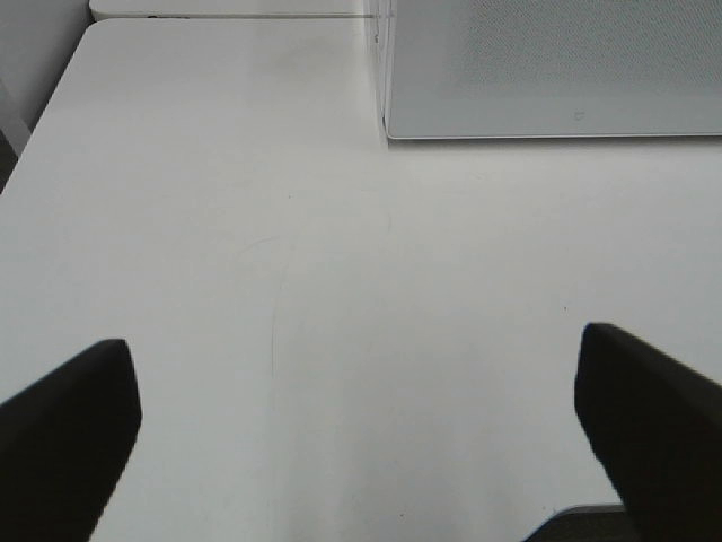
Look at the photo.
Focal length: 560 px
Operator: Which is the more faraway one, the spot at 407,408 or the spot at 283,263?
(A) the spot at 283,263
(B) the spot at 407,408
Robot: A
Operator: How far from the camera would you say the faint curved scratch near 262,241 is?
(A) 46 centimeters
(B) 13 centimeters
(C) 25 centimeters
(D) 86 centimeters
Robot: A
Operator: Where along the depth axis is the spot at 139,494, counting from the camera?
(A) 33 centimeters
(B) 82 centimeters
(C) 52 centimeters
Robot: A
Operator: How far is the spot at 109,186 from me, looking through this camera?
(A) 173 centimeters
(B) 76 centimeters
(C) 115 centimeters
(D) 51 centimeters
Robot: D
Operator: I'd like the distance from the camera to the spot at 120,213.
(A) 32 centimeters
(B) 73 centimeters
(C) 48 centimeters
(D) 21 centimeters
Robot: C
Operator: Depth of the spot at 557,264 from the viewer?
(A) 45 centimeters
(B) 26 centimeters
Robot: A
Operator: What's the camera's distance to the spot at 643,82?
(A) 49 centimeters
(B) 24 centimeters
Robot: A
